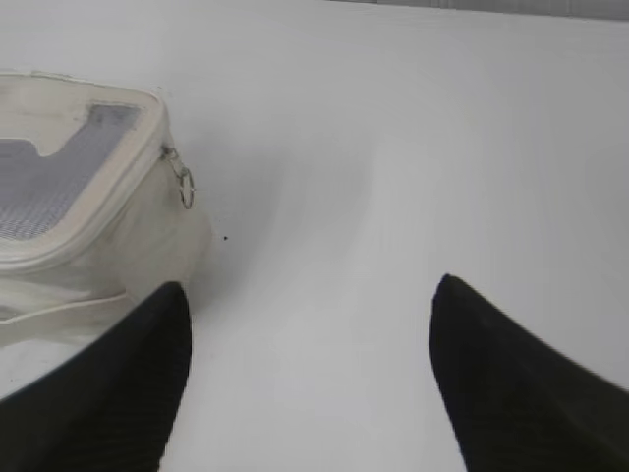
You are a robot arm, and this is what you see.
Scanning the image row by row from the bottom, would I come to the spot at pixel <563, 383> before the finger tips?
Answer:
Yes.
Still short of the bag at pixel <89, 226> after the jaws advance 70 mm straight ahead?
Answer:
yes
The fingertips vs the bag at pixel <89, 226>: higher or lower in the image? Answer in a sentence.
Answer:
In the image, the fingertips appear lower than the bag at pixel <89, 226>.
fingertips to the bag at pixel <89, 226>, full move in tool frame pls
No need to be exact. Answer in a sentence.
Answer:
Move the gripper 115 mm left, 37 mm down and 135 mm forward.
